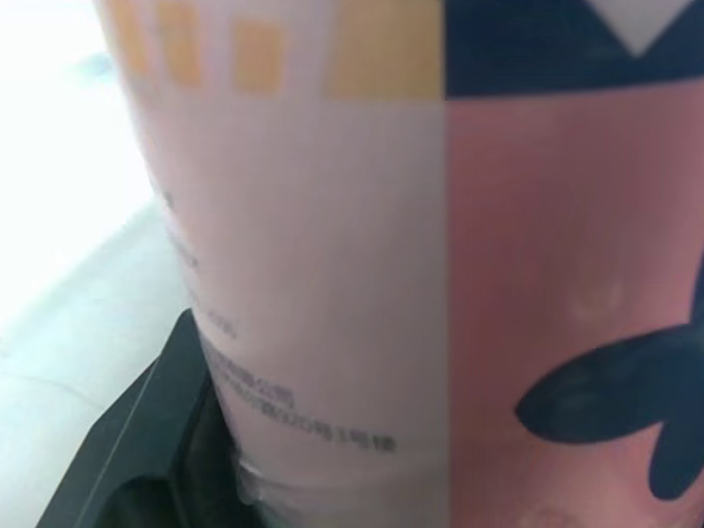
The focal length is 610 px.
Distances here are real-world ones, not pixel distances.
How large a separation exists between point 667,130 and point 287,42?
29 mm

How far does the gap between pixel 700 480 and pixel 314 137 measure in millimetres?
51

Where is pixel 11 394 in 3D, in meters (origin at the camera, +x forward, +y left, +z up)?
(0.156, 0.084, -0.032)

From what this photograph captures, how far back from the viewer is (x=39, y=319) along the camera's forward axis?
0.185m

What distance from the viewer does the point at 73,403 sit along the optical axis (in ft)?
0.490

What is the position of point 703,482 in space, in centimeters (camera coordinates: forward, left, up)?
(5.9, -3.6, -2.2)

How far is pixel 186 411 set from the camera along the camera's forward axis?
63 millimetres

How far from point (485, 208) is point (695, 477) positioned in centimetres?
3.7

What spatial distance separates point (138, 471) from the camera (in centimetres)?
5.8

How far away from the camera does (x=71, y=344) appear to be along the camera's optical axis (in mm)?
172

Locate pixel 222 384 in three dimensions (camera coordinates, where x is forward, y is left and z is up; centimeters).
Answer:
(6.0, 1.3, -1.2)

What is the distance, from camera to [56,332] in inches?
7.03

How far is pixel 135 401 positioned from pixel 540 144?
0.049m

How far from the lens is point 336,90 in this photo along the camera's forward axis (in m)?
0.044

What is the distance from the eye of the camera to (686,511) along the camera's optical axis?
2.32 inches

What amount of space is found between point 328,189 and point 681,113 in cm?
2.7

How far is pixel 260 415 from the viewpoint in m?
0.056
